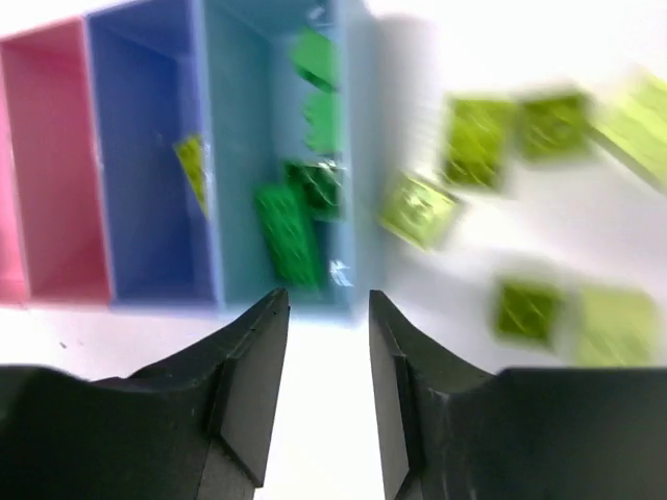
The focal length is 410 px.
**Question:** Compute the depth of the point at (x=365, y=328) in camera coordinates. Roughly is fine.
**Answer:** 26 cm

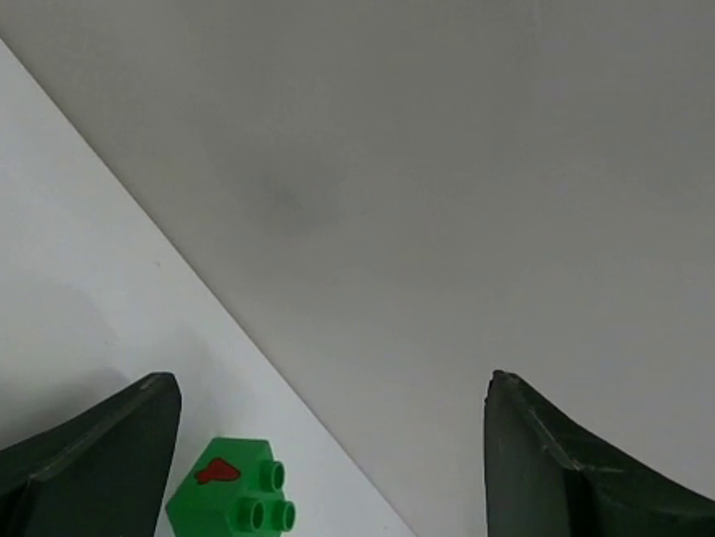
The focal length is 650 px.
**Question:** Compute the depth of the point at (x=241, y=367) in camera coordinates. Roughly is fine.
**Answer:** 22 cm

